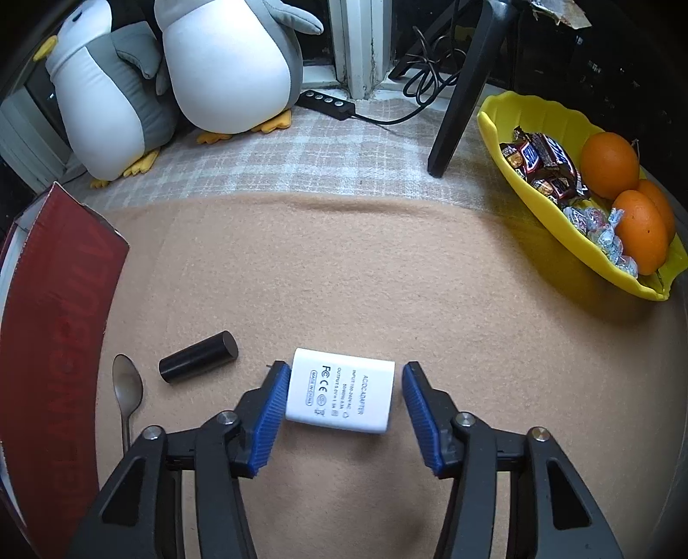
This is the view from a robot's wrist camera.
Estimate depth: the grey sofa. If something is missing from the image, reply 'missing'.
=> missing
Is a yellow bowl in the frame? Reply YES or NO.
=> YES
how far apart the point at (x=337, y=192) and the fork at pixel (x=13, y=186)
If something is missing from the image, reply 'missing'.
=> missing
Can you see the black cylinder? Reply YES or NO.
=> YES
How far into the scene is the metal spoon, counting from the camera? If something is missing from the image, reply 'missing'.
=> 13.0 cm
